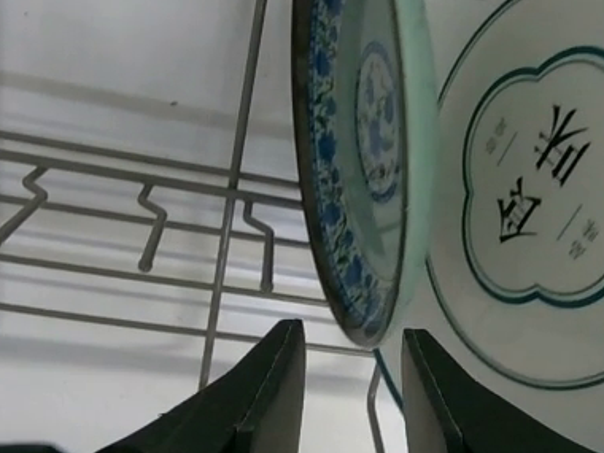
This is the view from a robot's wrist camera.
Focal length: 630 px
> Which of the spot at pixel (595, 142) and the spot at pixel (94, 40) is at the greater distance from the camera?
spot at pixel (94, 40)
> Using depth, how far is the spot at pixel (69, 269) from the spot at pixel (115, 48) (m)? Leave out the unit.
0.112
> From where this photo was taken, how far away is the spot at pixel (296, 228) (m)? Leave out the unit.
0.322
